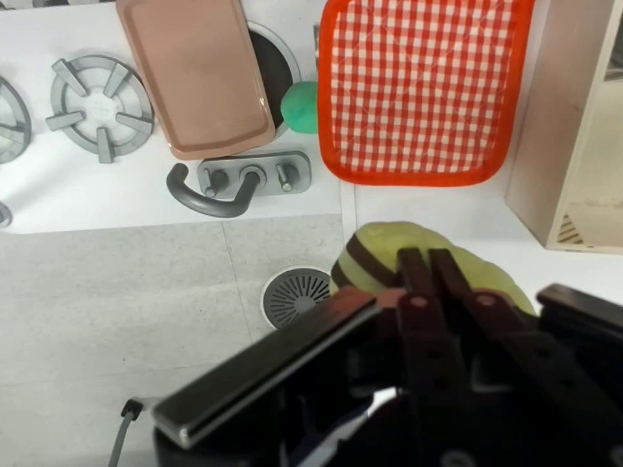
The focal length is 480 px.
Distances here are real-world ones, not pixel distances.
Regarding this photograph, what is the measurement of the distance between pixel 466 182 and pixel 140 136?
1.698 ft

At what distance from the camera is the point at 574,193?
0.886 ft

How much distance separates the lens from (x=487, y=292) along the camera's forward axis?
0.420 feet

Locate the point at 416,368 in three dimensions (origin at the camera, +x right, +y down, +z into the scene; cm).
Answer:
(2.0, 2.6, 9.0)

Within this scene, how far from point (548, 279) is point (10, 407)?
1.751 metres

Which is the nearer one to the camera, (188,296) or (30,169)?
(30,169)

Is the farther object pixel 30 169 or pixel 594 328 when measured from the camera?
pixel 30 169

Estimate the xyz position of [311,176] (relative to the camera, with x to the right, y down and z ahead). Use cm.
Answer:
(0.1, -8.0, 66.6)

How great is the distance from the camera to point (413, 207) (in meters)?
0.284

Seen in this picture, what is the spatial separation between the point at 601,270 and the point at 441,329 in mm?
245

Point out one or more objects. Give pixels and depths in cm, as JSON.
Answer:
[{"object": "floor", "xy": [92, 305], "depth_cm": 137.3}, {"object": "box", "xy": [551, 130], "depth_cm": 22.4}, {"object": "tray", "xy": [196, 83], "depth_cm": 62.9}, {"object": "mitt", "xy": [424, 90], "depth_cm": 25.3}]

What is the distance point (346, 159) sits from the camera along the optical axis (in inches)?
10.55

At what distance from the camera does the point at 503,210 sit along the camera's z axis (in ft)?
0.920

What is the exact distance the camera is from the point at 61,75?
2.075 ft

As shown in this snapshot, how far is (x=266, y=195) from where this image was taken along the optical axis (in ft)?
2.218

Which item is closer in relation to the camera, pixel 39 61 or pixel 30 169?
pixel 39 61

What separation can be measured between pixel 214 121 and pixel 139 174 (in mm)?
140

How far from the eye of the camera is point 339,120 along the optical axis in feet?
0.855
